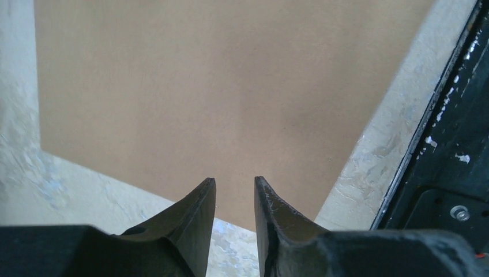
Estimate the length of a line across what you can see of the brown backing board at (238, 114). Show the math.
True size ~ 33.1 cm
Opposite edges: (40, 114), (371, 114)
Size in pixels = 371 - 40 = 331 px
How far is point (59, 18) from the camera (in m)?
0.226
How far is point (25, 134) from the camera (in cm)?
27.1
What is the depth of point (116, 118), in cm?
24.7
